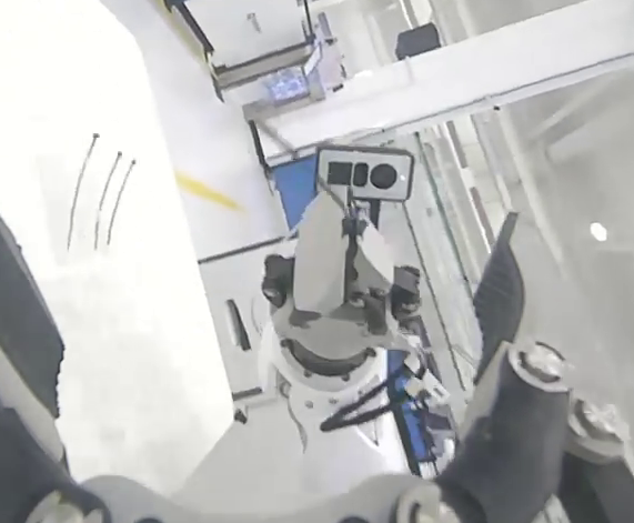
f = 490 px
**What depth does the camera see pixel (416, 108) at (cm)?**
299.5

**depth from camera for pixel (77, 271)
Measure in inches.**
16.2

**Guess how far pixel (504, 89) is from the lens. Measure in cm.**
285.4

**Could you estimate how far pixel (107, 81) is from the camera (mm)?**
554

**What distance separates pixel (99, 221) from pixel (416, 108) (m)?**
2.811

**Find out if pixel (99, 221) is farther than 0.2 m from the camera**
Yes

